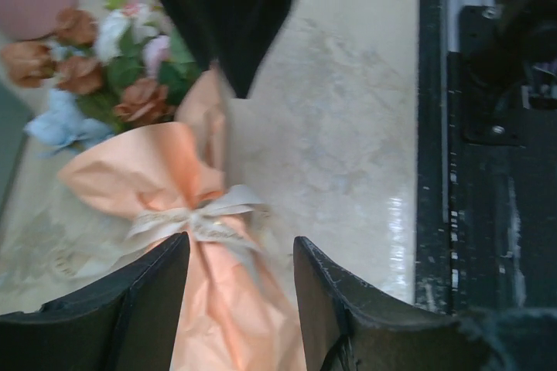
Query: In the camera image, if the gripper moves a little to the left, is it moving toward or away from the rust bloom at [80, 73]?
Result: Toward.
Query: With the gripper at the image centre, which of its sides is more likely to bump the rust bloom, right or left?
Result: Left.
